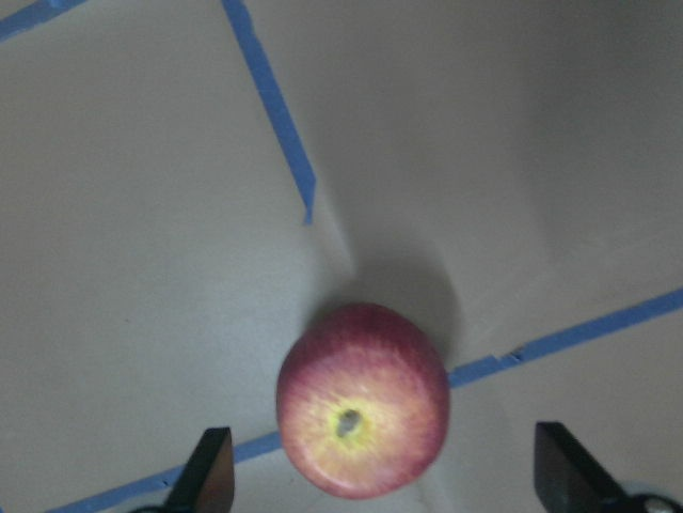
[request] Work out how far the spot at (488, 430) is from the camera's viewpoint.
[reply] 9.9 inches
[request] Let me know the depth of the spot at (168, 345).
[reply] 10.0 inches
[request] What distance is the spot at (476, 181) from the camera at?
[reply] 9.0 inches
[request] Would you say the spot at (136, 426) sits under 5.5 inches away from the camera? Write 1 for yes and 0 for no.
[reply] 0
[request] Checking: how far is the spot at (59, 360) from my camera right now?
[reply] 10.3 inches
